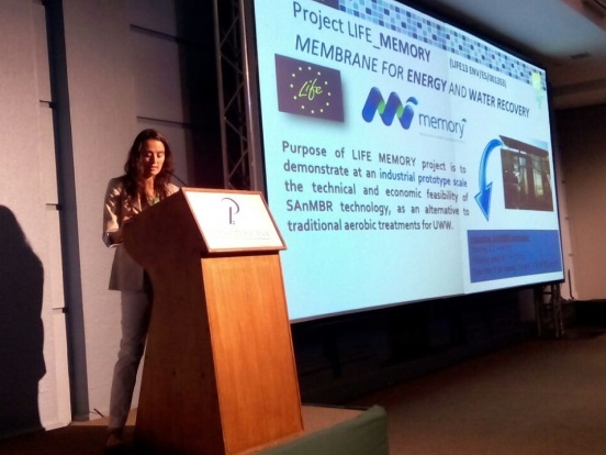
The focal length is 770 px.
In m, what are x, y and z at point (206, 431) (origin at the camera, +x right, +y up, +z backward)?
(-0.30, -0.64, -2.40)

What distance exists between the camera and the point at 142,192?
2803 millimetres

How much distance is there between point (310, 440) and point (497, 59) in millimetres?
5379

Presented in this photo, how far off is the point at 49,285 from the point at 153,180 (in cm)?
91

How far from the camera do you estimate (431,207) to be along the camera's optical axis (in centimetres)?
561

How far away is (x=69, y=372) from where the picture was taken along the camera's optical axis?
3531 mm

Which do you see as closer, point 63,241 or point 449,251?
point 63,241

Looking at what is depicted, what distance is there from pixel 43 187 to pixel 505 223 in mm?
4510

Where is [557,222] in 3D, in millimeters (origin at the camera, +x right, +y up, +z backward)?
(2581, 50, -8167)

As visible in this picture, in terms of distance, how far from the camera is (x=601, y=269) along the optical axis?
1128 centimetres

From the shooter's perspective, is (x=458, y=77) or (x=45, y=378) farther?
(x=458, y=77)

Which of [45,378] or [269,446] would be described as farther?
[45,378]

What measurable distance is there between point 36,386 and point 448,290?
336 cm

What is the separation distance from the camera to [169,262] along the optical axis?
252cm

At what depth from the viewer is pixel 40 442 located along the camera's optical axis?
294 centimetres

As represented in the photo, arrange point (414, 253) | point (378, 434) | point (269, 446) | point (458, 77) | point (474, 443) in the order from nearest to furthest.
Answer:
point (269, 446)
point (378, 434)
point (474, 443)
point (414, 253)
point (458, 77)

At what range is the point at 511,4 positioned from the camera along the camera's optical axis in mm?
6772

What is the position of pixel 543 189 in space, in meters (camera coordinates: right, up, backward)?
(2.39, 0.38, -7.95)

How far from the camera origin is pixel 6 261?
10.5 feet

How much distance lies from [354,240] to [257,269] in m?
2.11

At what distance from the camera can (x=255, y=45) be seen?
4151 mm

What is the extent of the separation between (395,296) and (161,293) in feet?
9.11

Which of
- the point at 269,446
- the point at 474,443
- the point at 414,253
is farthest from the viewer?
the point at 414,253
